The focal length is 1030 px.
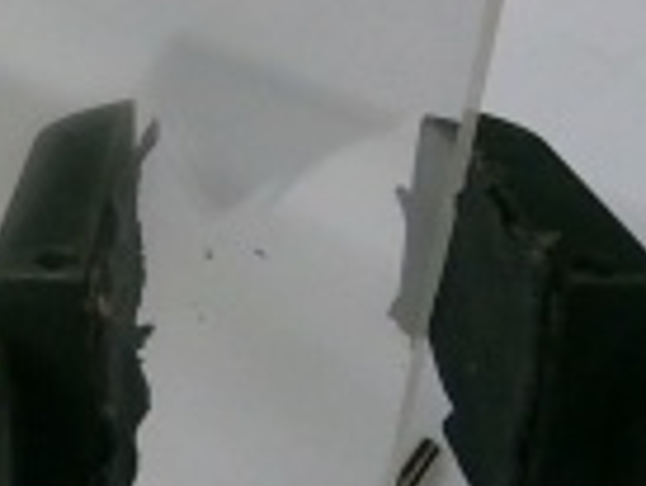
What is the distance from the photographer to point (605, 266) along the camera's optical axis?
0.257 ft

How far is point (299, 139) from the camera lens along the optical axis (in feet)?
0.27

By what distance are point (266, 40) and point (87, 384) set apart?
3.0cm

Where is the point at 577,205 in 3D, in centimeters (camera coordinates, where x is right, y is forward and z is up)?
(2.0, 8.7, 0.3)

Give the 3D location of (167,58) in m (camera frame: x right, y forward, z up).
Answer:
(-0.013, 0.087, 0.016)

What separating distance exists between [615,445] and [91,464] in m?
0.04

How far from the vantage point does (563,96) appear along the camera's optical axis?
0.30 meters

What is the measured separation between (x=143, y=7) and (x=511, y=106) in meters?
0.22

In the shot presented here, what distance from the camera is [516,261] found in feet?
0.27

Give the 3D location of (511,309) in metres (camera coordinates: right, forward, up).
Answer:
(0.014, 0.083, -0.005)

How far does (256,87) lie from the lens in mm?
83

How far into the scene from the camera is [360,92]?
7.9 centimetres

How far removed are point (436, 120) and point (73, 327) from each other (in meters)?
0.03

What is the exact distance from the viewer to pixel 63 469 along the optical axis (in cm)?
7.8

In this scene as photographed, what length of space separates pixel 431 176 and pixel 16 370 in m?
0.04

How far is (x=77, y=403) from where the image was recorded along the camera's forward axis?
76mm

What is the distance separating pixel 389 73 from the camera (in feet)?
0.25
